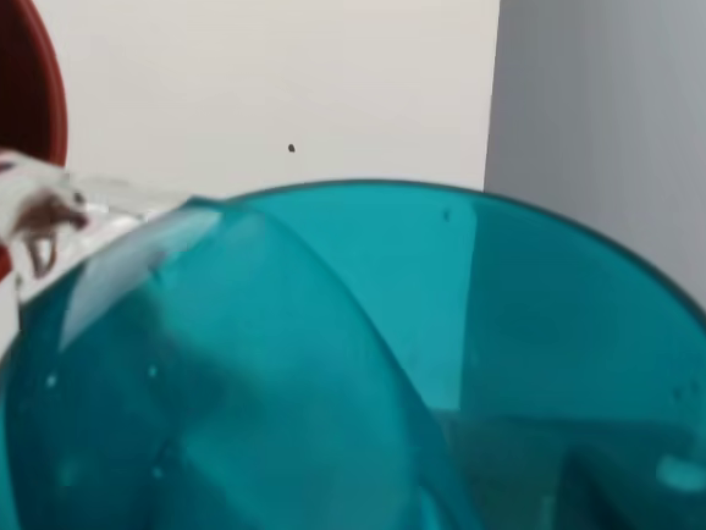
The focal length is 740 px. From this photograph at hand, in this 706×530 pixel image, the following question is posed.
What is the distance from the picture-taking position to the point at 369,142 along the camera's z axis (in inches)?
13.24

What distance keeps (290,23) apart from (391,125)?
7.3 centimetres

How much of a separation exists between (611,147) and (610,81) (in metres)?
0.048

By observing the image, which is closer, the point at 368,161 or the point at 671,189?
the point at 368,161

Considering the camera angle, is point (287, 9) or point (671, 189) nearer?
point (287, 9)

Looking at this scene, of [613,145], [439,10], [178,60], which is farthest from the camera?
[613,145]

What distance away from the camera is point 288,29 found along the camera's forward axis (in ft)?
0.979

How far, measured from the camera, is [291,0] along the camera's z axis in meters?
0.299

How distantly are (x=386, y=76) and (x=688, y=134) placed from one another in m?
0.253

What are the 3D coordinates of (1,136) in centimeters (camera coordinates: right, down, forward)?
(-7.1, -2.6, 15.1)

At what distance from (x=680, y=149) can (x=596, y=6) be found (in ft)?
0.416

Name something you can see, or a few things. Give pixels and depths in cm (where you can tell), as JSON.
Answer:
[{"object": "red cup", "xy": [1, 100], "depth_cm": 15.0}, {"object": "teal cup", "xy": [356, 382]}]

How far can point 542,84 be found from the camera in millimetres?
567

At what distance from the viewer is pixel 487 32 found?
1.360 feet

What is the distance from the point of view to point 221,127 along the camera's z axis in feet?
0.893

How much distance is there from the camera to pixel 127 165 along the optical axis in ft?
0.799

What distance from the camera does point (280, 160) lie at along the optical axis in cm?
29.5

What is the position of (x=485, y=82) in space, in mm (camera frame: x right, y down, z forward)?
(73, -100, 411)
